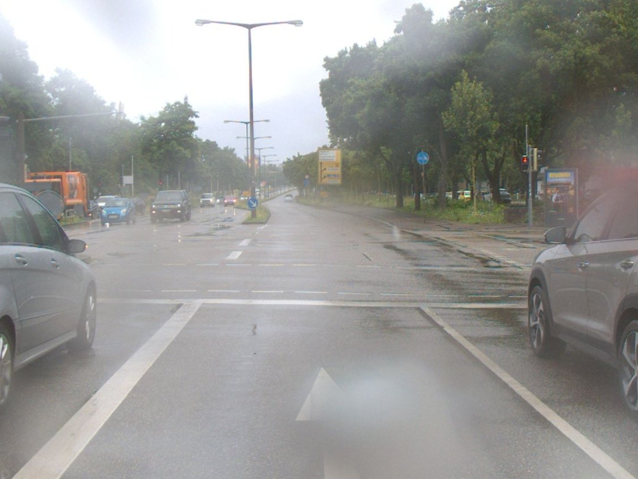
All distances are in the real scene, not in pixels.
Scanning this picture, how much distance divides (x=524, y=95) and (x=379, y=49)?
15383 millimetres

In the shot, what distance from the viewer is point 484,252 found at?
78.2 ft

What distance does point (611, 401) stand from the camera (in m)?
5.86

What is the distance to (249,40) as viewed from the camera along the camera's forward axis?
154 ft

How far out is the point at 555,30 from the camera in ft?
166

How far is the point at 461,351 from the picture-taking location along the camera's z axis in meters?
9.35

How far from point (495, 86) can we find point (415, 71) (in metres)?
5.33

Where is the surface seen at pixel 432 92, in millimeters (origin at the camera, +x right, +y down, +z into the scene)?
(6462, -7934, 51336)

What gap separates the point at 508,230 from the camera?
37.6m

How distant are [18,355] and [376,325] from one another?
17.3ft

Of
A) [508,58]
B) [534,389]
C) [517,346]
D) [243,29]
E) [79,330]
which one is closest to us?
[534,389]

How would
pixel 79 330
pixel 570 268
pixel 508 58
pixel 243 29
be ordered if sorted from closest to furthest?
1. pixel 570 268
2. pixel 79 330
3. pixel 243 29
4. pixel 508 58

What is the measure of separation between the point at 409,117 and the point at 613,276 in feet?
151

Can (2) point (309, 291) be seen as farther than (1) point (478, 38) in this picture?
No

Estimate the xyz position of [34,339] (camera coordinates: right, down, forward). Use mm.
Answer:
(-2198, 734, 7100)

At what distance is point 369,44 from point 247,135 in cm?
2766

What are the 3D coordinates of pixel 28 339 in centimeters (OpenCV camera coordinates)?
(-218, 71, 689)

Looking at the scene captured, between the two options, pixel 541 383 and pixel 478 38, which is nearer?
pixel 541 383

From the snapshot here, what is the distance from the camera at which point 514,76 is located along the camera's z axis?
1996 inches

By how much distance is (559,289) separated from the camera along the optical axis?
848cm

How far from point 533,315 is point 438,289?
21.6ft

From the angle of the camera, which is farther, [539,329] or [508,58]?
[508,58]

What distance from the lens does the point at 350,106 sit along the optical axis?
63688mm
